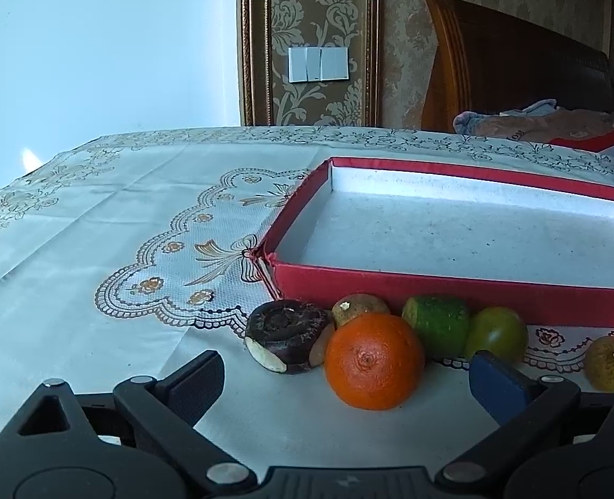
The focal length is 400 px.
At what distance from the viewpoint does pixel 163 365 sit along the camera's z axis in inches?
7.76

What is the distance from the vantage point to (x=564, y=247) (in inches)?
11.22

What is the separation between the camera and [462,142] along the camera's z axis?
58.6 centimetres

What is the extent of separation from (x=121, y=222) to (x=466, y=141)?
51.3 centimetres

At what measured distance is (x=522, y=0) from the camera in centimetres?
133.3

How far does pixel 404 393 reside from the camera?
0.528 ft

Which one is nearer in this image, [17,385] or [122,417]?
[122,417]

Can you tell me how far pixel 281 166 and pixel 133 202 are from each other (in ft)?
0.598

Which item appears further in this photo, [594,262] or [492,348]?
[594,262]

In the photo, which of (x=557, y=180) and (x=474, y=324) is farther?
(x=557, y=180)

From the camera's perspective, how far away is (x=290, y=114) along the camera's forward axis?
3.232 ft

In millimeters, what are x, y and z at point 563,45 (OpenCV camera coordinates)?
(1236, -1031, 1508)

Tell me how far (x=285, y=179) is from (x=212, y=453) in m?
0.394

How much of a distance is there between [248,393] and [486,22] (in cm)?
149.3

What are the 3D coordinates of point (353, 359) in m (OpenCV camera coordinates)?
(0.019, 0.046, 0.163)

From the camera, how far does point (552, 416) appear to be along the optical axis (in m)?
0.070

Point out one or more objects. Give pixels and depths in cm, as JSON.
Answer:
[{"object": "red tray", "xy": [501, 299], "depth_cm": 20.1}, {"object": "orange", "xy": [373, 360], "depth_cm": 15.9}, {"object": "green round fruit", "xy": [496, 331], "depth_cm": 17.3}, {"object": "green chunk", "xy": [436, 324], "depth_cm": 18.1}, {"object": "tablecloth", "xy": [55, 244], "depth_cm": 32.6}]

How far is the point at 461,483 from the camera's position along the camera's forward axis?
2.14 inches
